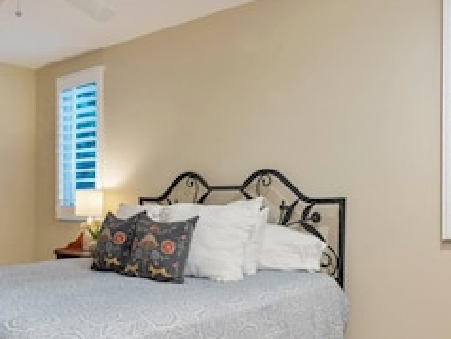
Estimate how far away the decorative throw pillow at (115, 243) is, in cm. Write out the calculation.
Edge pixels: (120, 217), (105, 271)
Physical size ≈ 34.4 cm
Size in pixels = sqrt((120 - 105)^2 + (271 - 217)^2) = 56 px
Focal length ≈ 530 px
Distance from the camera = focal length * physical size / size in pixels = 530 * 34.4 / 56 = 325.6 cm
